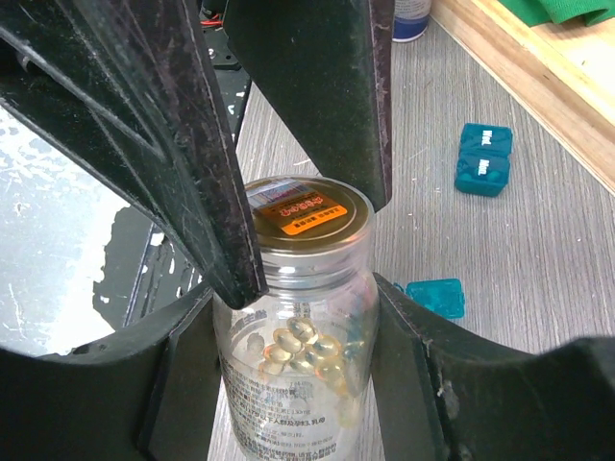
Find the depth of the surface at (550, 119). about 12.7in
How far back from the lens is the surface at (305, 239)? about 3.4in
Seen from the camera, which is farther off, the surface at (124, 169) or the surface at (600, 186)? the surface at (600, 186)
